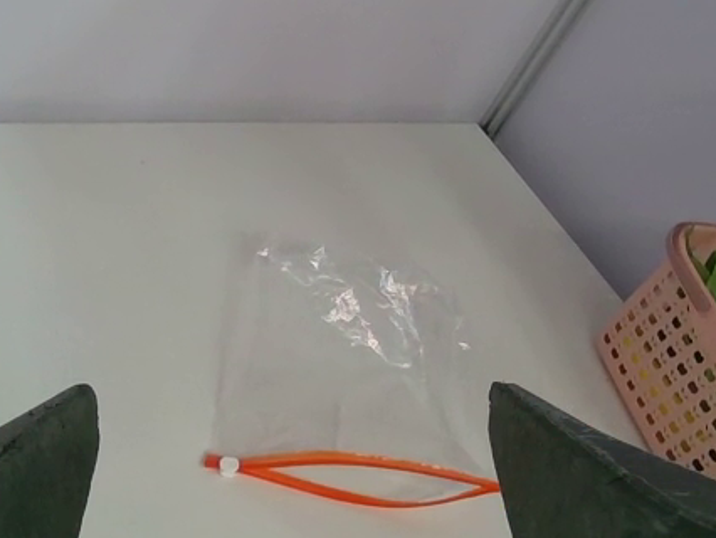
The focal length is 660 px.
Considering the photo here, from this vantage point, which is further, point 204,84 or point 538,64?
point 538,64

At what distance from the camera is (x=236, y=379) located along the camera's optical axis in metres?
0.589

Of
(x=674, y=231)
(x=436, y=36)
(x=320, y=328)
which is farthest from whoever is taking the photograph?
(x=436, y=36)

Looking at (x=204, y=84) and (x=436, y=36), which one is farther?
(x=436, y=36)

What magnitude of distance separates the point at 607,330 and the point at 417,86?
17.31 inches

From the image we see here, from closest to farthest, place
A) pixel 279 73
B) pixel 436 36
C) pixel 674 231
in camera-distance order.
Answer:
pixel 674 231, pixel 279 73, pixel 436 36

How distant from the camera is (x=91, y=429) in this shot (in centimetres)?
13.8

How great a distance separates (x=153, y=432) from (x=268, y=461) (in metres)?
0.098

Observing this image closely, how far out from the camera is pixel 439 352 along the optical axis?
0.714 m

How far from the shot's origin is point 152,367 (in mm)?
562

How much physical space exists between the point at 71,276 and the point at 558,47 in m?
0.801

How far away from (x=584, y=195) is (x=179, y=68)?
627mm

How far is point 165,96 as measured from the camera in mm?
778

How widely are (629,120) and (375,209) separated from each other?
0.400m

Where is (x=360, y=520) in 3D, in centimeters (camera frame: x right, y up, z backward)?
(0.2, -21.5, -54.6)

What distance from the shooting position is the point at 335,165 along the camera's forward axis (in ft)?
2.858

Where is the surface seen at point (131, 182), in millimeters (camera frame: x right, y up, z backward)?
(-247, 94, -702)

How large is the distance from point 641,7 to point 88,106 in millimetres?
735

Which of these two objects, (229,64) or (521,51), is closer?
(229,64)

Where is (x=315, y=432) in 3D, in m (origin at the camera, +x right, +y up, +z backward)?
(-0.039, -0.149, -0.585)

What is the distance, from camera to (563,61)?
103.9 centimetres

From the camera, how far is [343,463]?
1.723ft

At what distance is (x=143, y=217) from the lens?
67.4 centimetres
